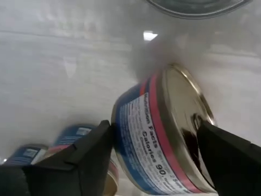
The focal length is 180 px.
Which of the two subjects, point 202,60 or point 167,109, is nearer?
point 167,109

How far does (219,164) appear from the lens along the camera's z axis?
7.8 centimetres

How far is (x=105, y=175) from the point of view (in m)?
0.091

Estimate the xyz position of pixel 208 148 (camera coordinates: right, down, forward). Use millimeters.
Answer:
(40, 26, 89)

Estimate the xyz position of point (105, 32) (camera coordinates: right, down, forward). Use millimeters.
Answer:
(-19, -51, 137)

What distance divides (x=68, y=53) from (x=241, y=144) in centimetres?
14.0

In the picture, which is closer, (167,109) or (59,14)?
(167,109)

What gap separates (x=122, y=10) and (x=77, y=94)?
0.091 metres

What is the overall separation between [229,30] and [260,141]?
129mm

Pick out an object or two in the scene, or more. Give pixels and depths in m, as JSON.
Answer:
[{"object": "blue-and-pink tin", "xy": [152, 147], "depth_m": 0.088}, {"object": "lid", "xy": [180, 109], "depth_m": 0.099}]

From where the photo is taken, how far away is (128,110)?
10.2cm

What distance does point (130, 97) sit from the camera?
10.6 centimetres

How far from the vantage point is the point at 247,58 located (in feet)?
0.435

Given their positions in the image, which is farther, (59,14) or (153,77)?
(59,14)

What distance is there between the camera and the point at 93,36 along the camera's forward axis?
14.1 centimetres

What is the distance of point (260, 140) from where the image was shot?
0.178m

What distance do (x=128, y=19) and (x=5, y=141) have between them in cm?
22.6

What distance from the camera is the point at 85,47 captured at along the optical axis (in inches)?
5.79
